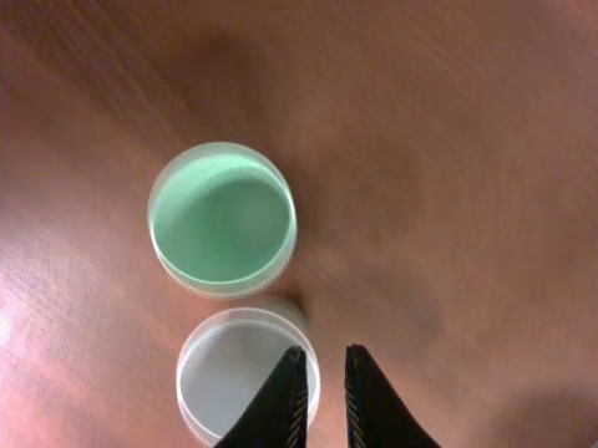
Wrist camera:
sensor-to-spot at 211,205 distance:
29.2 cm
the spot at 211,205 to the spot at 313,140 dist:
8.8 cm
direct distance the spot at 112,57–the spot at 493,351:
35.9 cm
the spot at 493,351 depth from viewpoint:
28.9 cm
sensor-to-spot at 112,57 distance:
31.2 cm
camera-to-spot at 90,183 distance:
31.5 cm
